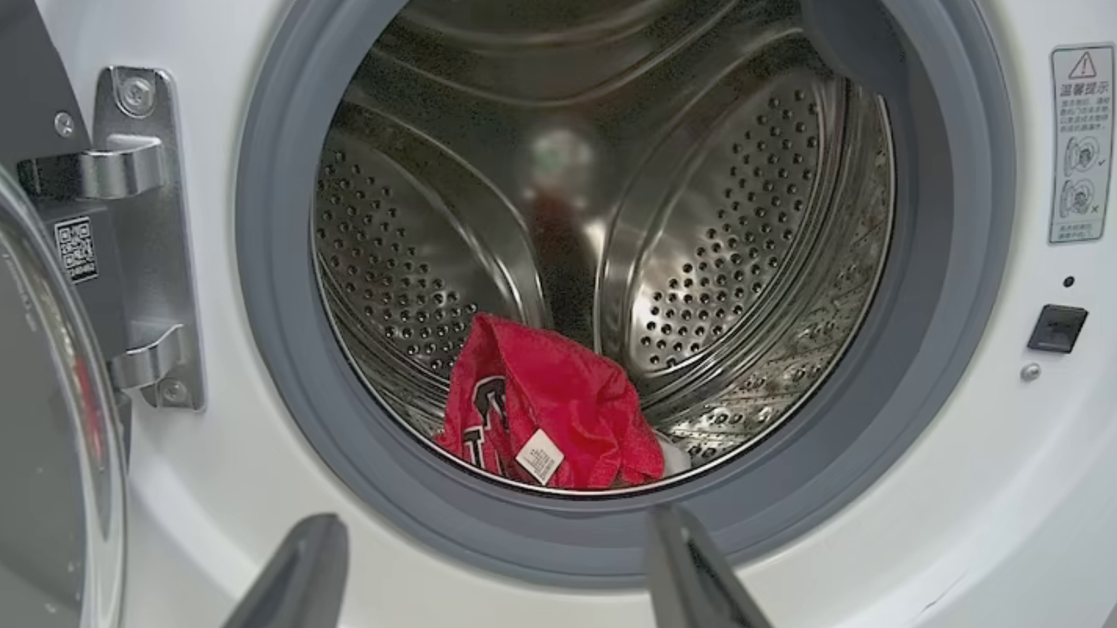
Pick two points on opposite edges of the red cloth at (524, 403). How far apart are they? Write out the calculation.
Real span: about 14.1 cm
Edge pixels: (452, 383), (657, 441)
Apparent span = sqrt((657 - 452)^2 + (441 - 383)^2) = 213 px
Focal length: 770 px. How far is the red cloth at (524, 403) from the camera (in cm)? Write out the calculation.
Distance from the camera = focal length * real span / apparent span = 770 * 14.1 / 213 = 51.0 cm
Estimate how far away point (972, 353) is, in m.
0.35
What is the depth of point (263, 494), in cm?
36.0
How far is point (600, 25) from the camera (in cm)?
53.8
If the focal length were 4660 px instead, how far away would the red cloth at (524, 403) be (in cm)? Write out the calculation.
Distance from the camera = focal length * real span / apparent span = 4660 * 14.1 / 213 = 308.5 cm
